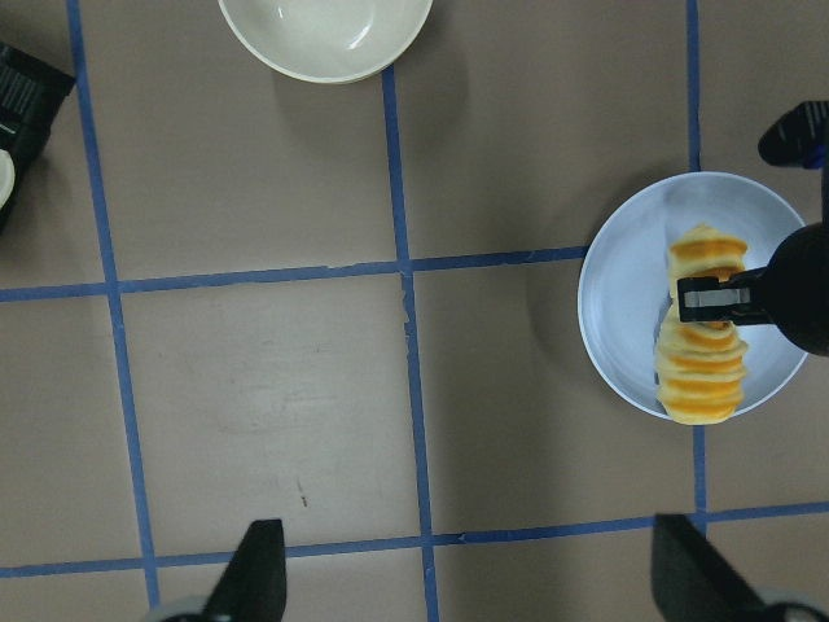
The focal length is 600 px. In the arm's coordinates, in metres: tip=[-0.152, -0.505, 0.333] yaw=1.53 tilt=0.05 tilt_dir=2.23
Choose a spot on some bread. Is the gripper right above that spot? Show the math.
Bread: at (701, 369)
Going straight down, the gripper lands at: (420, 349)
Gap right in the picture ~ 0.210 m
Gap up in the picture ~ -0.013 m
Picture right, in the arm's axes = (cos(yaw), sin(yaw)) = (cos(1.53), sin(1.53)) = (0.041, 0.999)
Picture up, in the arm's axes = (-sin(yaw), cos(yaw)) = (-0.999, 0.041)
Move = gap right * picture right + gap up * picture up = 0.210 * (0.041, 0.999) + (-0.013) * (-0.999, 0.041) = (0.022, 0.209) m
Target = tip + move = (-0.152, -0.505) + (0.022, 0.209) = (-0.130, -0.296) m
Length of the move = sqrt(0.022**2 + 0.209**2) = 0.210 m
Lined up (within 0.02 m)? 0.210 >= 0.02, so no
